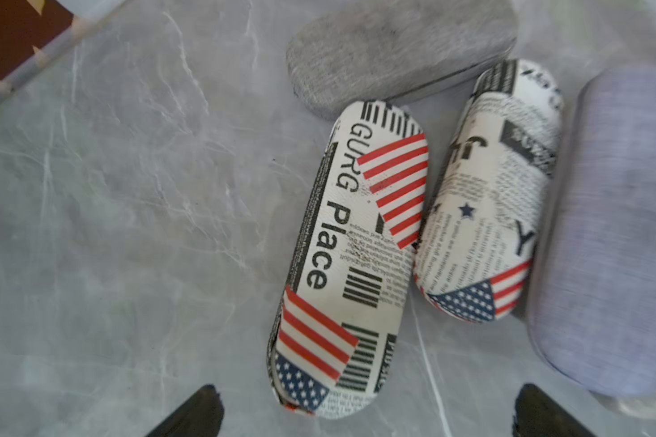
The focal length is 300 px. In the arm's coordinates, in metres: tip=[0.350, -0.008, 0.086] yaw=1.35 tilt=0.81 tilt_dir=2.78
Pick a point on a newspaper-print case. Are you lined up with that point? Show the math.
Newspaper-print case: pixel (343, 256)
Going straight down, the gripper lands at: (352, 384)
Gap right in the image ≈ -0.006 m
Gap up in the image ≈ 0.055 m
Image right, in the arm's axes = (cos(yaw), sin(yaw)) = (cos(1.35), sin(1.35)) = (0.219, 0.976)
Image up, in the arm's axes = (-sin(yaw), cos(yaw)) = (-0.976, 0.219)
Move = gap right * image right + gap up * image up = -0.006 * (0.219, 0.976) + 0.055 * (-0.976, 0.219) = (-0.055, 0.006) m
New position = tip + move = (0.350, -0.008) + (-0.055, 0.006) = (0.295, -0.002) m
Length of the move = sqrt((-0.055)^2 + 0.006^2) = 0.055 m
Lined up (within 0.02 m)? 0.055 >= 0.02, so no
